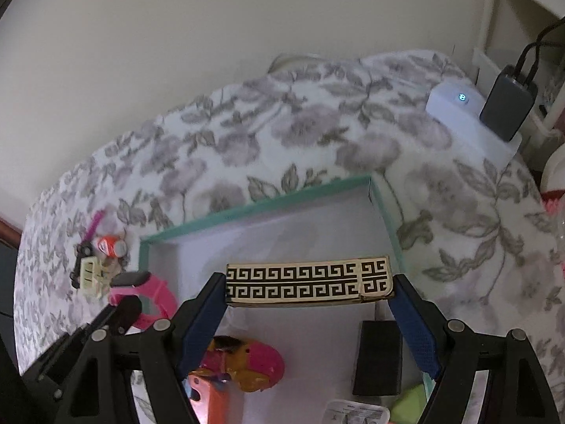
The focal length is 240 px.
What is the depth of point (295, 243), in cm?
20.2
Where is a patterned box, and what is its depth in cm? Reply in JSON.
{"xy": [308, 281], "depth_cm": 10.7}
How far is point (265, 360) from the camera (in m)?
0.14
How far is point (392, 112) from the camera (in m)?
0.25
